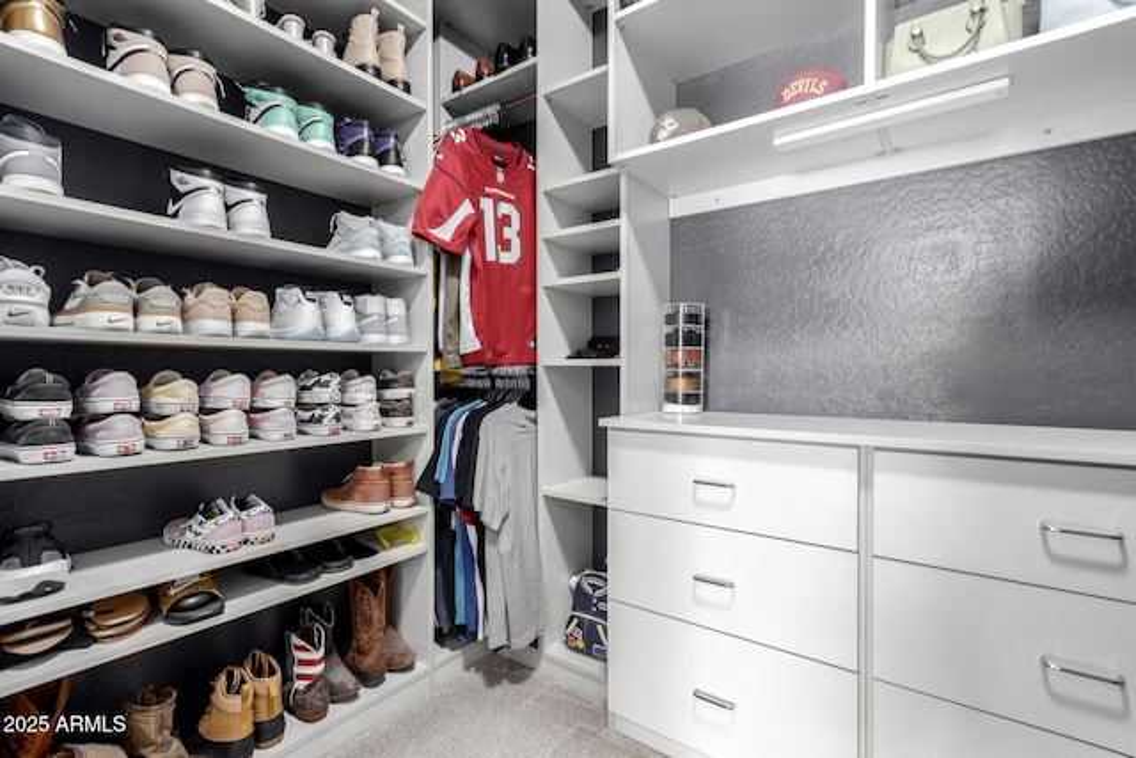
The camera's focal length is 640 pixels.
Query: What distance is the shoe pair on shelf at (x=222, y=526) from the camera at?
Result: 1.43 m
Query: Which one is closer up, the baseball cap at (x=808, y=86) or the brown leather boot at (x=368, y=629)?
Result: the baseball cap
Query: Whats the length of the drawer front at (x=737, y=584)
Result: 0.57 m
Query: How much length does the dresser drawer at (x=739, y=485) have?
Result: 0.56 m
